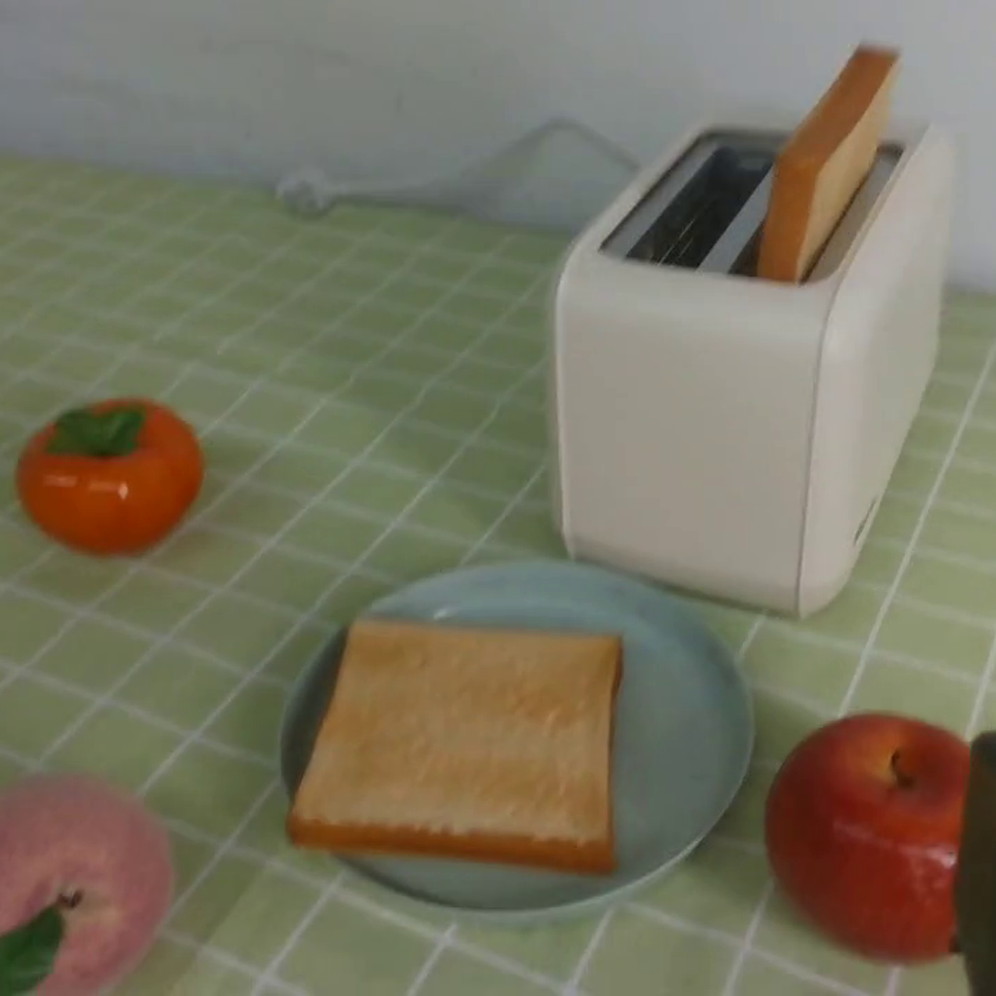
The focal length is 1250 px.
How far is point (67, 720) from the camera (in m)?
0.535
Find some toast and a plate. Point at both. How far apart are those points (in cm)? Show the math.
Toast: at (462, 751), depth ≈ 46.4 cm
Plate: at (684, 728), depth ≈ 50.4 cm
Offset across the image ≈ 8.6 cm
Depth offset = 50.4 - 46.4 = 4.0 cm
Distance = √(offset across the image² + depth offset²) = √(8.6² + 4.0²) = 9.5 cm
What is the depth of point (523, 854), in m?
0.436
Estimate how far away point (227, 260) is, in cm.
90.1
